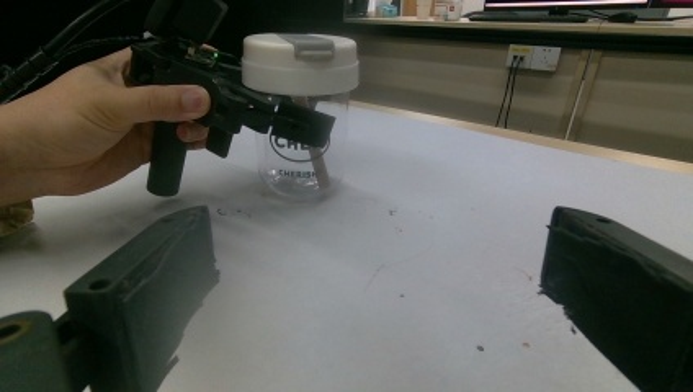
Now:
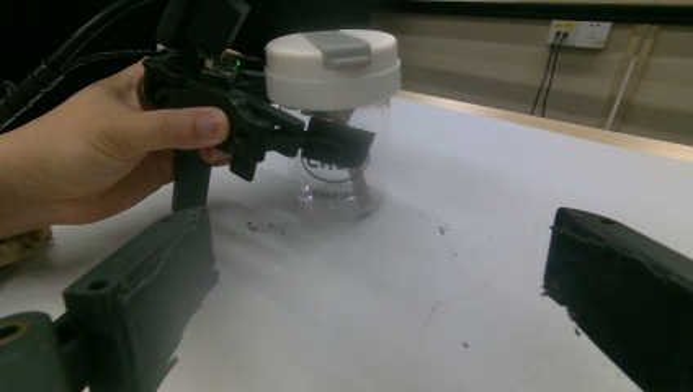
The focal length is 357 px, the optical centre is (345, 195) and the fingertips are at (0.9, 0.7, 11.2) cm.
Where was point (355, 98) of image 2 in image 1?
[320, 87]
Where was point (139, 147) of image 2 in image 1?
[127, 119]
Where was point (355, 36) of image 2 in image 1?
[321, 37]
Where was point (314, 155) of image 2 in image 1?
[282, 133]
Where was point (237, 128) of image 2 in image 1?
[217, 103]
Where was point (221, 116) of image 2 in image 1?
[203, 93]
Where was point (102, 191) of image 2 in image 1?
[89, 162]
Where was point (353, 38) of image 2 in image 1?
[320, 37]
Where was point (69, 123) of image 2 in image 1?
[61, 96]
